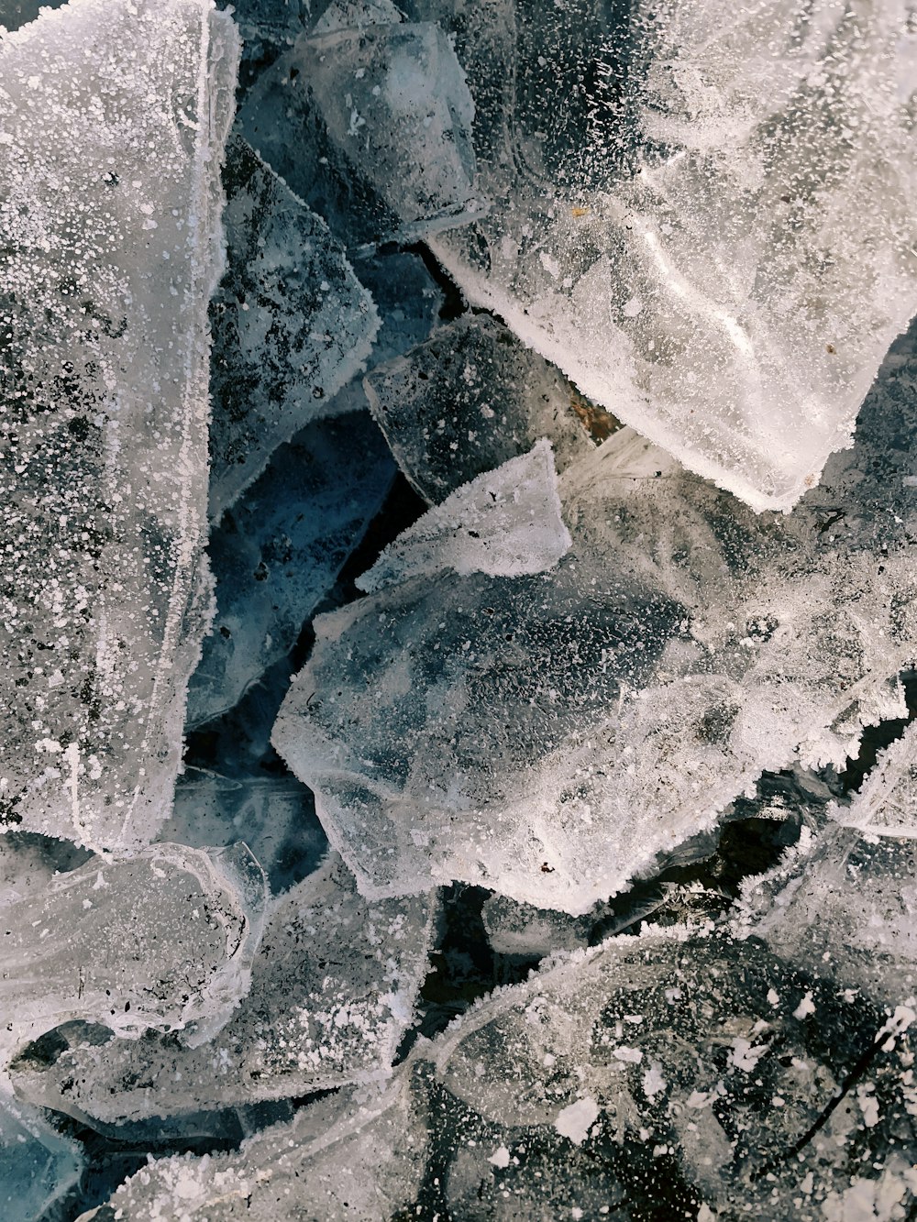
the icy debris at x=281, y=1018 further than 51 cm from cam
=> Yes
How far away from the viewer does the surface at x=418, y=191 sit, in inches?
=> 33.0 in
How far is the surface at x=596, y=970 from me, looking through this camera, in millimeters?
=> 898 mm
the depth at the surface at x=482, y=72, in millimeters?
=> 819 mm
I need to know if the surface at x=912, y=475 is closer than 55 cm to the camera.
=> No
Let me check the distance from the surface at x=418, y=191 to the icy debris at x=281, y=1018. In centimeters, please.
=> 60.6 cm
